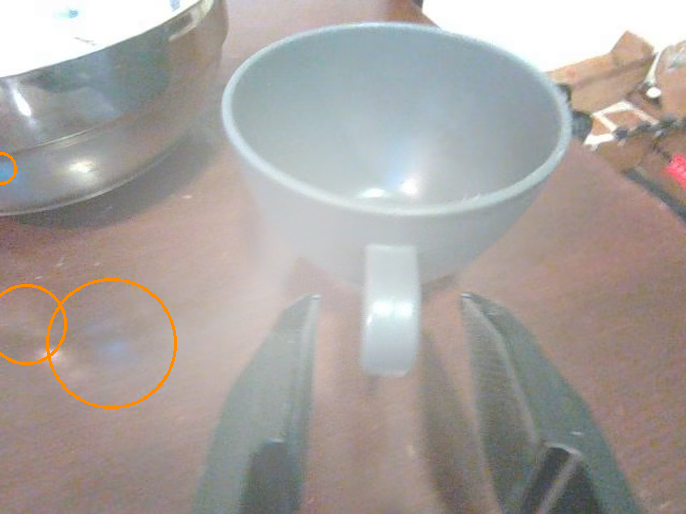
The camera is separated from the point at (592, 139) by 35.1 in.
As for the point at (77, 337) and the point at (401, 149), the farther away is the point at (401, 149).
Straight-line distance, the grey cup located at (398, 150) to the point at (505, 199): 3.5 in.
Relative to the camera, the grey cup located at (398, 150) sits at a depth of 7.2 in.
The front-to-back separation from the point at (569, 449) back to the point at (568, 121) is 2.0 in.
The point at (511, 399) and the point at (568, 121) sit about 3.2 in from each other.
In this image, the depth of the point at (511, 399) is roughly 3.0 in.
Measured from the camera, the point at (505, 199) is 3.9 in away.
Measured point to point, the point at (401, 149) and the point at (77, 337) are 5.6 in apart.
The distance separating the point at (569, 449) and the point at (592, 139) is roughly 39.0 in.
